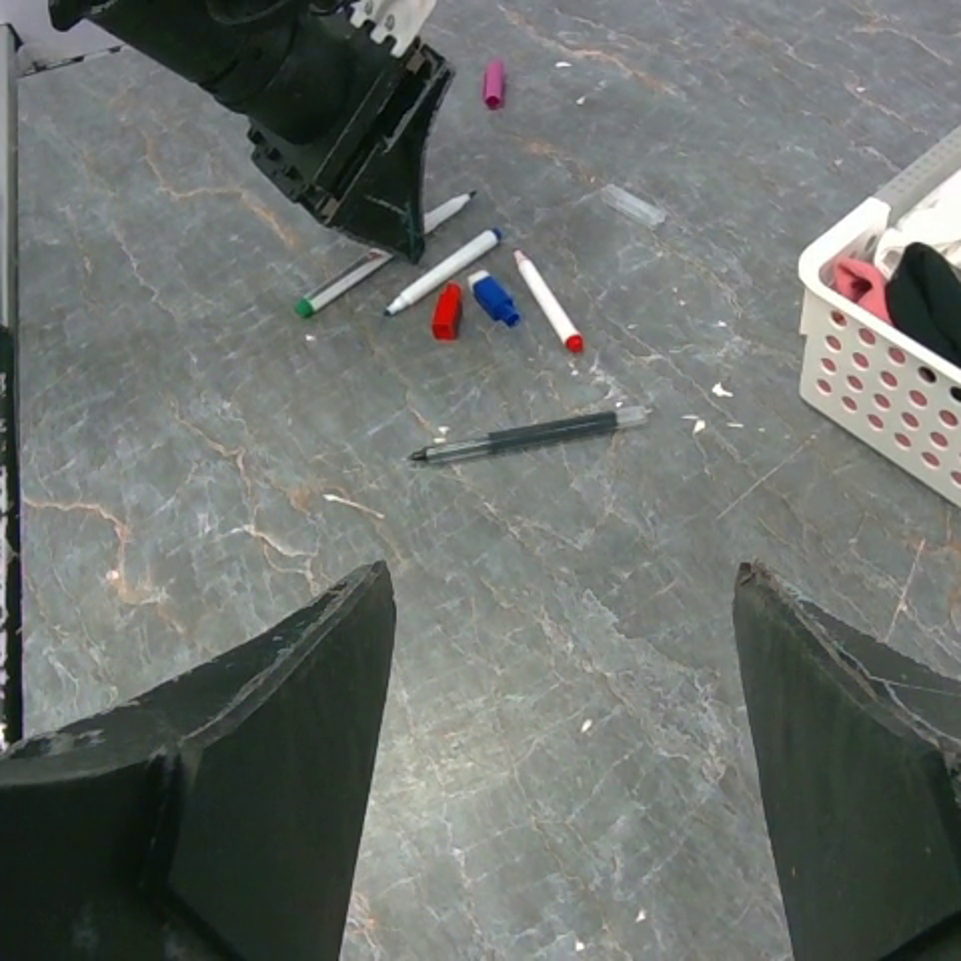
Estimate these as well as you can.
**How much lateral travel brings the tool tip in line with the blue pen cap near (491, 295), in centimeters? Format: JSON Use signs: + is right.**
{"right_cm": -4.3}

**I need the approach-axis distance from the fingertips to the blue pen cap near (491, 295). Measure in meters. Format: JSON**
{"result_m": 0.296}

